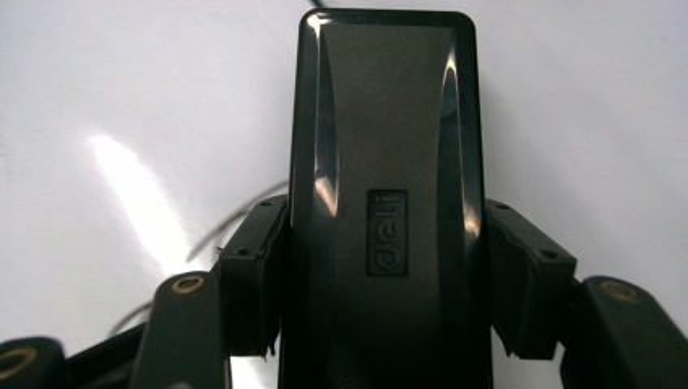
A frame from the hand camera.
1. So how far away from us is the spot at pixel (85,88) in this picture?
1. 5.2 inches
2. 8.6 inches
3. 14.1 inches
1. 5.2 inches
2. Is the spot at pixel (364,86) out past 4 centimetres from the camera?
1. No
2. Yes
2. Yes
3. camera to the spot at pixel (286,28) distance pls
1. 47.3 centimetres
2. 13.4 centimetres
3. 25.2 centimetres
2. 13.4 centimetres
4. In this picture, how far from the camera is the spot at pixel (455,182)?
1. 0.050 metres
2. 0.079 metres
2. 0.079 metres
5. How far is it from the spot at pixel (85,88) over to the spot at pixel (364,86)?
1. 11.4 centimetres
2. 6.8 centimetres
1. 11.4 centimetres
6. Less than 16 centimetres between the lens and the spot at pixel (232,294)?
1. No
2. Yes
2. Yes
